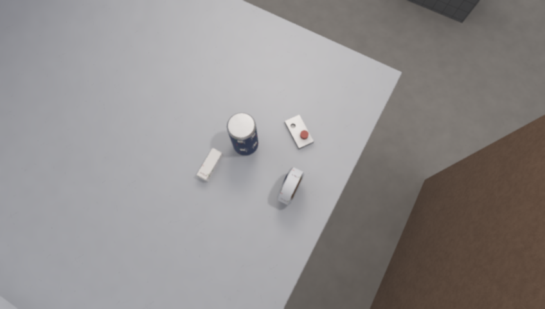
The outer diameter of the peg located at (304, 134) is 2 cm.
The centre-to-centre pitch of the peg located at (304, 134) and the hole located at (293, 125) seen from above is 4 cm.
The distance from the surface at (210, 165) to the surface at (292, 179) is 21 cm.
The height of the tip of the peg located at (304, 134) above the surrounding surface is 1 cm.
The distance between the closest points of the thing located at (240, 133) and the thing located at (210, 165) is 3 cm.
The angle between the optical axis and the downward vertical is 18 degrees.
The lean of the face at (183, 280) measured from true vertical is 90 degrees.
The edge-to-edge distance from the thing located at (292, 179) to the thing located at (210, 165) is 17 cm.
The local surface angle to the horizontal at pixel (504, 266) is 90 degrees.
